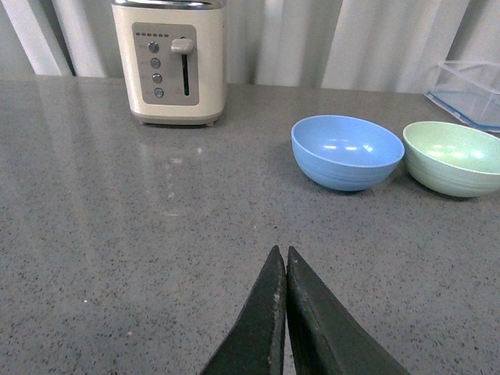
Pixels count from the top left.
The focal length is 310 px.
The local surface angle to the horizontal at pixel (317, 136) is 61°.
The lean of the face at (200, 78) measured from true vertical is 1°.
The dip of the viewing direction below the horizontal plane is 35°.
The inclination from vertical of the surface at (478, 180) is 15°.
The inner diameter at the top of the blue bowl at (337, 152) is 0.126 m.
